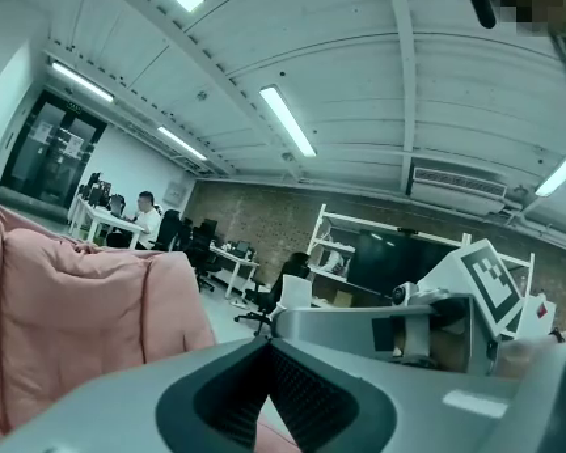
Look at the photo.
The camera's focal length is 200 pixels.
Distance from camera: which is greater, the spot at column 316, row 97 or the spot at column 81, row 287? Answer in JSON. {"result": "spot at column 316, row 97"}
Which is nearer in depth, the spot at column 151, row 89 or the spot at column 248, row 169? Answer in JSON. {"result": "spot at column 151, row 89"}
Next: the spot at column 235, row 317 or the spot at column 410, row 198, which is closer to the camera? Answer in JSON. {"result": "spot at column 235, row 317"}
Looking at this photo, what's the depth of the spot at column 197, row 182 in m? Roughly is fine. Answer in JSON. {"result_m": 5.4}
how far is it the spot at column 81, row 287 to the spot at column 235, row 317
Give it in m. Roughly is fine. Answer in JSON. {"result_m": 2.5}
